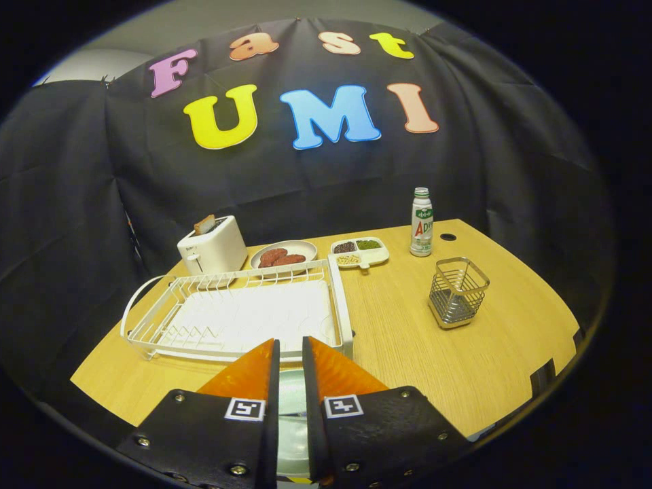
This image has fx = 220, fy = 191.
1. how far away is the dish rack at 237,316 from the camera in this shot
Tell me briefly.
Around 16.0 inches.
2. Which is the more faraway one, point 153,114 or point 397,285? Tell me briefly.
Point 153,114 is the more distant one.
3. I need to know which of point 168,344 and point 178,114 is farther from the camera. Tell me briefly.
Point 178,114 lies farther out.
